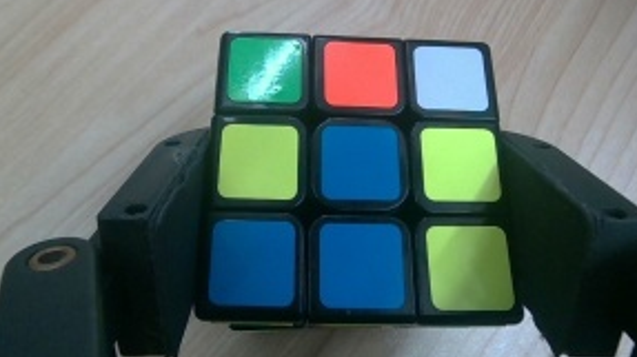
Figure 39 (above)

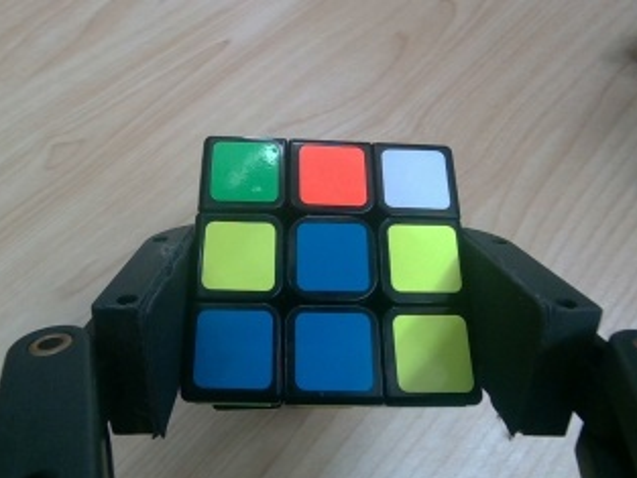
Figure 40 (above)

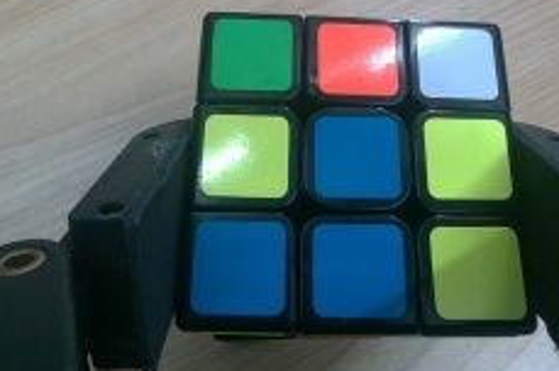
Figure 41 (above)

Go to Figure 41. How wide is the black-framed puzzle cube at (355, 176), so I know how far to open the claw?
About 5 cm.

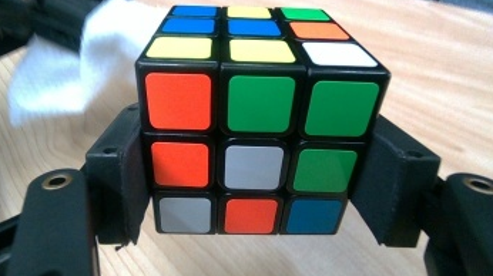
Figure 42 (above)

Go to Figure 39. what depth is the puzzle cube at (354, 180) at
About 8 cm.

